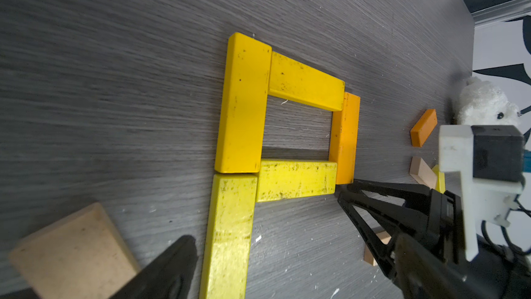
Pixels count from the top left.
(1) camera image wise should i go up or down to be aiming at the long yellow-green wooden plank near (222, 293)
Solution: Down
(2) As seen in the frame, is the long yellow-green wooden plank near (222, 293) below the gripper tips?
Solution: Yes
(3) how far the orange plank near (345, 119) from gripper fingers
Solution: Approximately 5.8 inches
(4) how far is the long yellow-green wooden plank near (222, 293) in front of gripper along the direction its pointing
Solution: Approximately 0.6 inches
